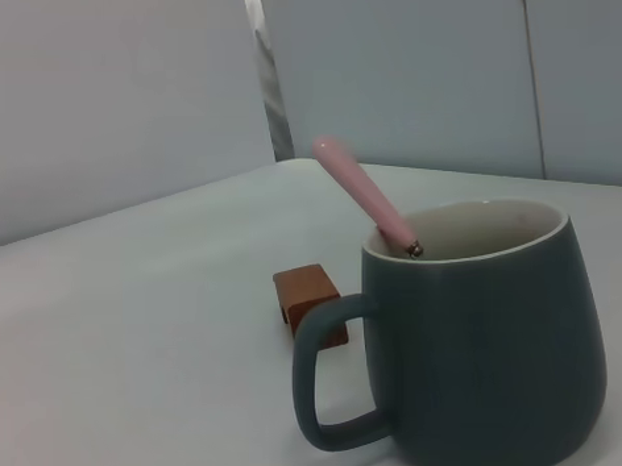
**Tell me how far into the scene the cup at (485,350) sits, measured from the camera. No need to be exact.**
Around 27 centimeters.

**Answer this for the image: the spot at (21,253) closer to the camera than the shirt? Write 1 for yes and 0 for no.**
Not in this picture.

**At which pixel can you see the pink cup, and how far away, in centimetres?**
No pink cup in view.

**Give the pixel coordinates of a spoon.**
(364,195)

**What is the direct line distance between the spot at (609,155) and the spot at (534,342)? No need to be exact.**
Around 40 centimeters.

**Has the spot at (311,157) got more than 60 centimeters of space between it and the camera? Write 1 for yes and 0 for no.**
1

